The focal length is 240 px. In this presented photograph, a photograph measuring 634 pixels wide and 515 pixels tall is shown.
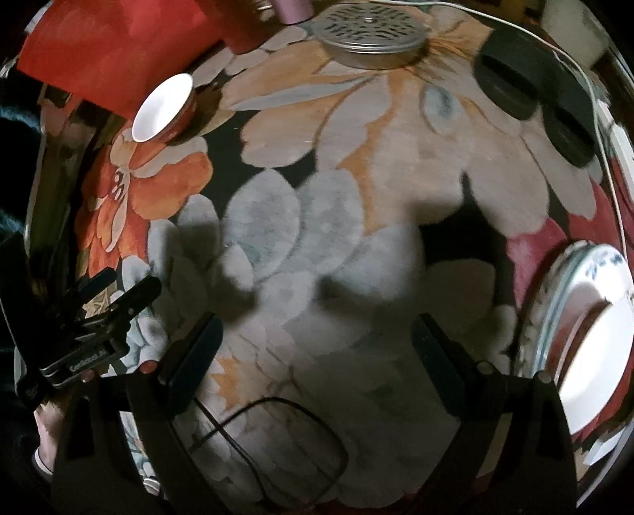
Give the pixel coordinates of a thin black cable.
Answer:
(317,418)

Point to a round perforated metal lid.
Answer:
[370,38]

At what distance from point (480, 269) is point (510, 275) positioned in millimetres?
36

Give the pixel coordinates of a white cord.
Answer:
(594, 103)

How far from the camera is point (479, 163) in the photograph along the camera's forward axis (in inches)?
7.16

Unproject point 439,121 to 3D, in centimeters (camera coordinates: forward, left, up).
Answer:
(19.4, -12.7, 13.1)

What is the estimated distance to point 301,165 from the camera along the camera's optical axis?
22.0cm

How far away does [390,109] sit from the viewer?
0.207 meters

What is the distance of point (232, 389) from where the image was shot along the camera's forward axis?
0.212 metres

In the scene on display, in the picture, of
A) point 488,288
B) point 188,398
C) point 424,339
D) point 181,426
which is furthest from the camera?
point 181,426

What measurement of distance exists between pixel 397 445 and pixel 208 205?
314 millimetres

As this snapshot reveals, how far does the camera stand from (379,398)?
18.1cm

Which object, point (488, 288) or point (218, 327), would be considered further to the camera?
point (488, 288)

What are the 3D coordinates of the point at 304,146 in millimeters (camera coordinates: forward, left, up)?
(222, 8, 104)

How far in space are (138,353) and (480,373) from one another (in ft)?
1.185

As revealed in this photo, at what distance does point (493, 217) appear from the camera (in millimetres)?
175

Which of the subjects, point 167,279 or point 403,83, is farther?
point 167,279

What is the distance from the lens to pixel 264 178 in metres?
0.228

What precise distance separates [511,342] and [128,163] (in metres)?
0.552

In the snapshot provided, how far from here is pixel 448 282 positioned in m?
0.180
